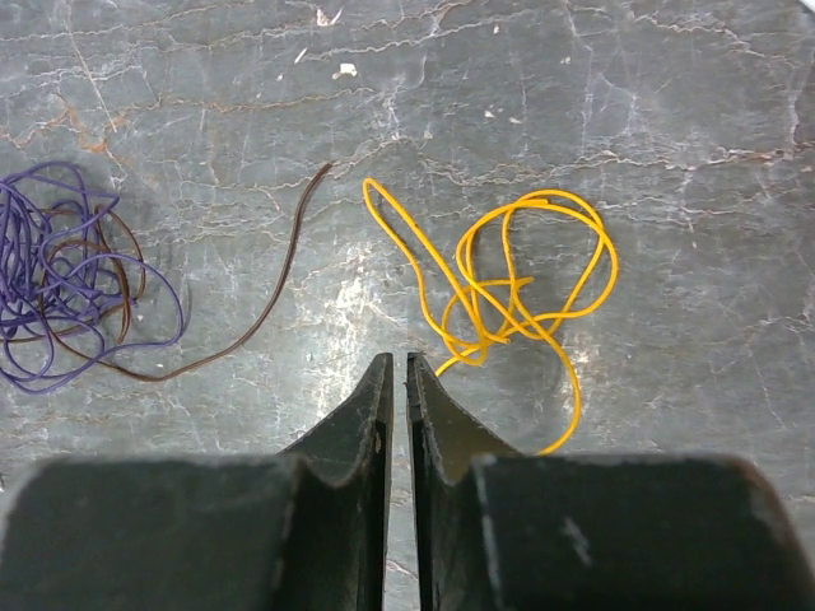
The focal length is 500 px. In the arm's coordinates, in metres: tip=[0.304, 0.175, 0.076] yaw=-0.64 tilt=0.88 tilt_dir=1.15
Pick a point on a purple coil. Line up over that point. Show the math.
Purple coil: pixel (64, 279)
Going straight down, the gripper lands at: (436, 344)
Offset right in the picture ≈ -0.171 m
Offset up in the picture ≈ 0.029 m
Picture right, in the arm's axes = (cos(yaw), sin(yaw)) = (cos(-0.64), sin(-0.64)) = (0.802, -0.597)
Picture up, in the arm's axes = (-sin(yaw), cos(yaw)) = (0.597, 0.802)
Move = offset right × picture right + offset up × picture up = -0.171 × (0.802, -0.597) + 0.029 × (0.597, 0.802) = (-0.120, 0.125) m
Goal = tip + move = (0.304, 0.175) + (-0.120, 0.125) = (0.184, 0.300) m
Distance to move = √((-0.120)² + 0.125²) = 0.173 m
Already lined up (within 0.02 m)? 0.173 ≥ 0.02, so no
